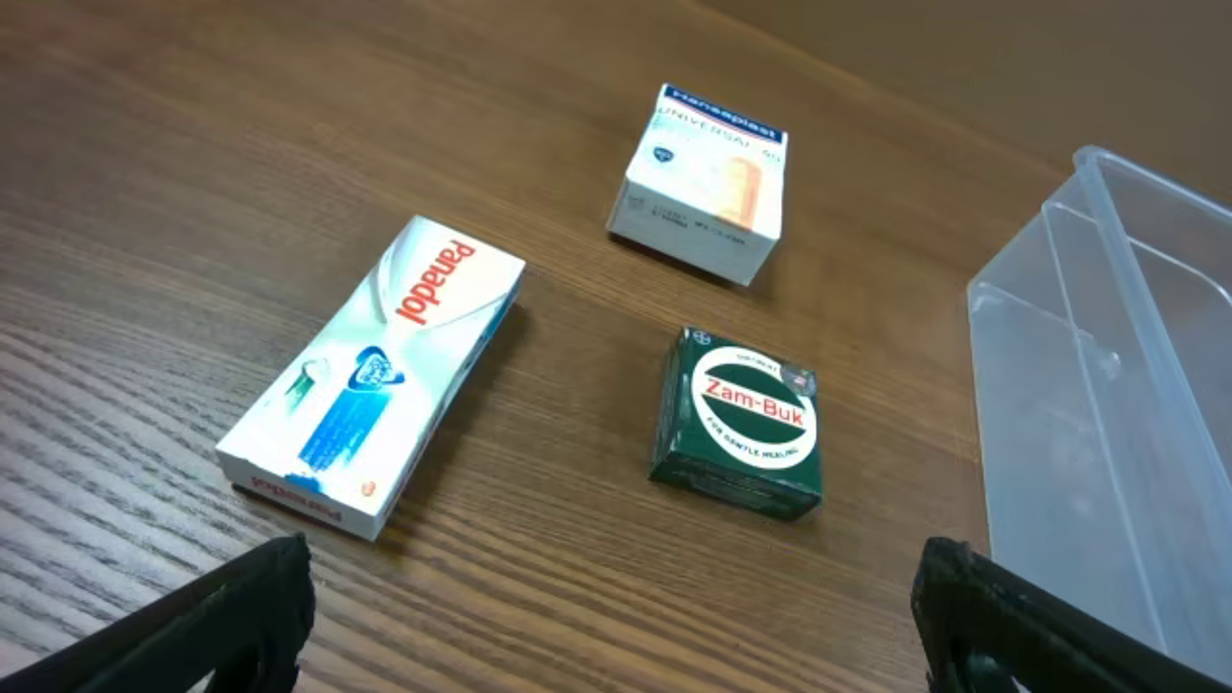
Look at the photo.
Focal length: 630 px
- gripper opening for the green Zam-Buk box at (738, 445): 6.3 centimetres
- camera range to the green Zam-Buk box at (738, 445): 23.2 centimetres
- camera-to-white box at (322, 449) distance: 18.3 centimetres
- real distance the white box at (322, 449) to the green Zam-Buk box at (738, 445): 14.0 centimetres
